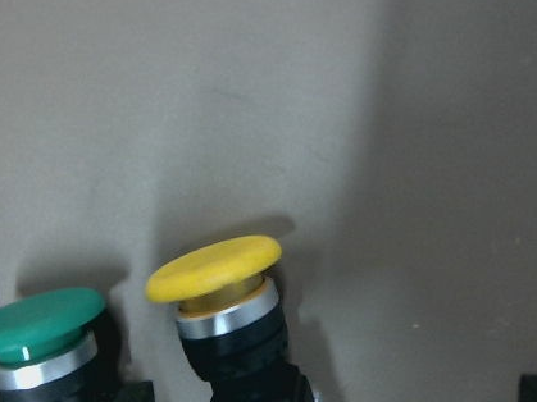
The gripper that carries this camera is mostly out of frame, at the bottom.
Q1. Tell me the up/down offset of the green button seen at (32, 329) relative to the end effector's line of sight in the wrist image.
A1. 0.7 in up.

Q2. To get my fingers lined up with the green button seen at (32, 329), which way and how far do I move sideways?
A2. 3.1 in to the left.

Q3. What move in the plane normal to the approach direction makes the tool tip face the yellow-capped button seen at (203, 272) head-on?
A3. 1.3 in to the left and 1.3 in up.

